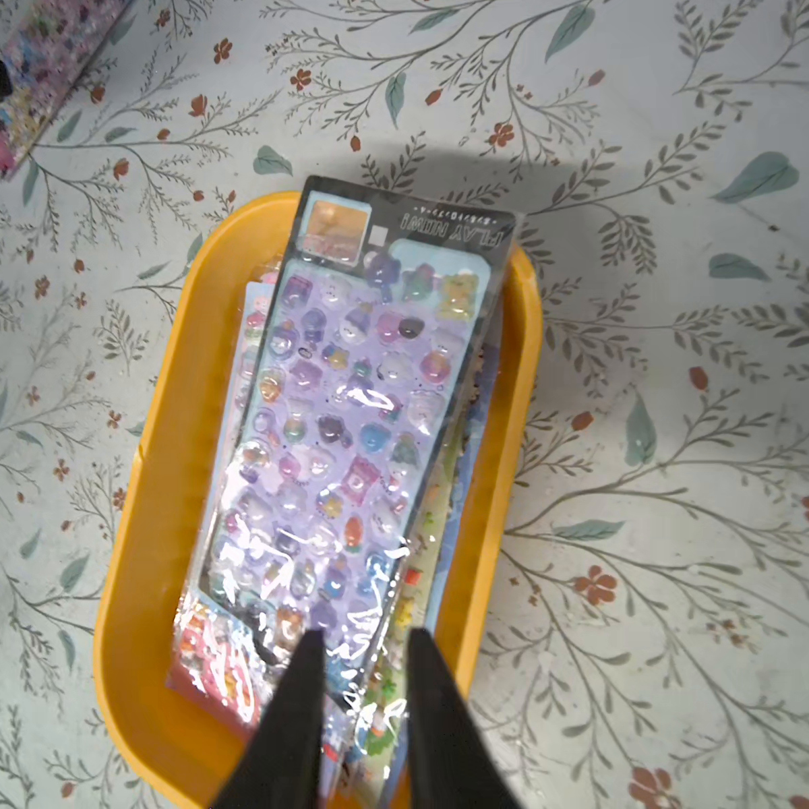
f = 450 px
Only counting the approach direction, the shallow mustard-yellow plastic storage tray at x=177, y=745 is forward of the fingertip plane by 5.4 centimetres.
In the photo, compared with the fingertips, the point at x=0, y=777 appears lower.
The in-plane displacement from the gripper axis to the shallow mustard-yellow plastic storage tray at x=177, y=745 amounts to 8.8 centimetres left and 13.5 centimetres down.
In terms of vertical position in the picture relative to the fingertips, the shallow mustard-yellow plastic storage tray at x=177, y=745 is further down.
